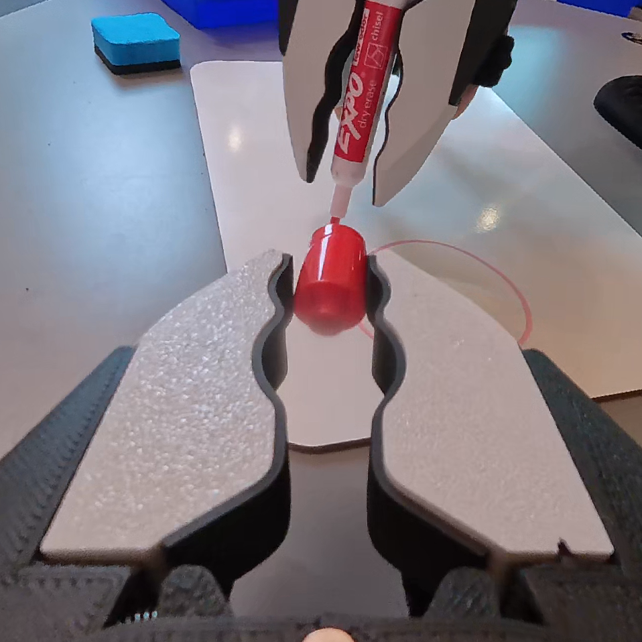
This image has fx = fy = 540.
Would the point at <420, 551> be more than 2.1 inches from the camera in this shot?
Yes.

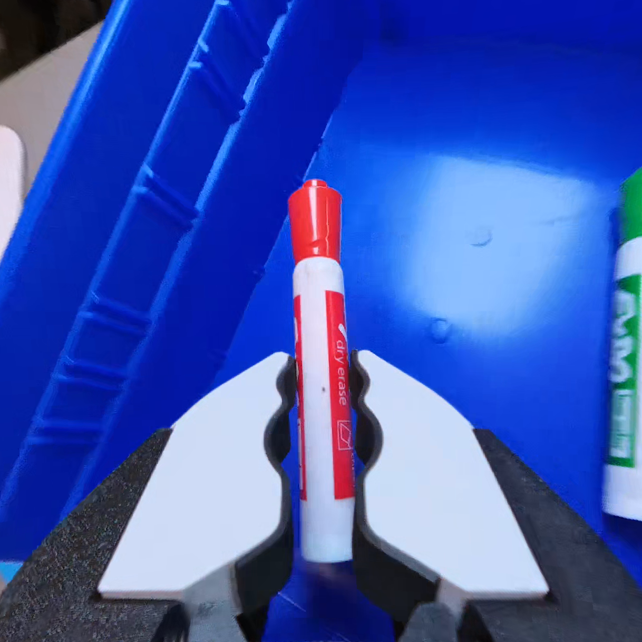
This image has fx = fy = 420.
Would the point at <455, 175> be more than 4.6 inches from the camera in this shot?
Yes.

